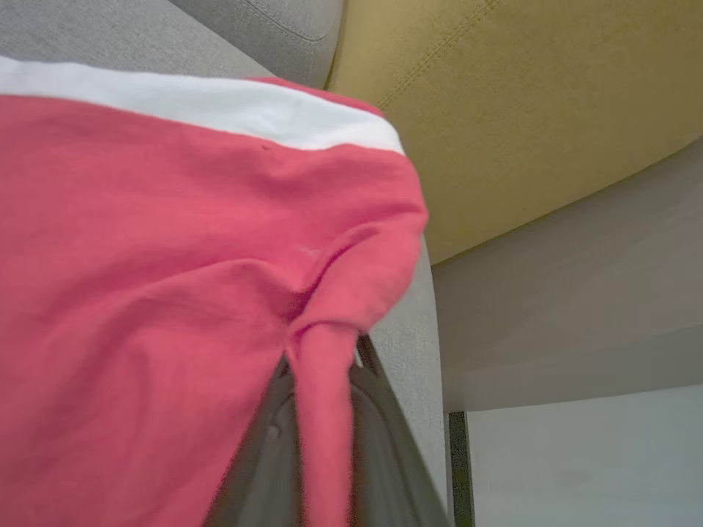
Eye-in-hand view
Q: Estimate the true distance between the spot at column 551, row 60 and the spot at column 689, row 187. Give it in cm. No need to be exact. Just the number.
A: 23
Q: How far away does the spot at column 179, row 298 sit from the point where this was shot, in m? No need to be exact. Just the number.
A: 0.13
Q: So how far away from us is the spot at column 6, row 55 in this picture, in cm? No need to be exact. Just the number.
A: 15
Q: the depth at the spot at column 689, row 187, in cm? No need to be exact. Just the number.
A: 42
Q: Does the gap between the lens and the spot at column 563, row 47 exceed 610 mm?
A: no
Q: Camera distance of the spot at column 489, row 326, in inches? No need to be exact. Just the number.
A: 21
